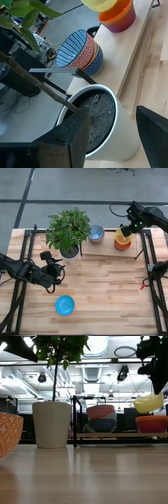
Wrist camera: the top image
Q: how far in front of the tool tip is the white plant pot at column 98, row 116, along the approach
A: 13.9 cm.
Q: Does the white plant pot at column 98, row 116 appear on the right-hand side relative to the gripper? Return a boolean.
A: False
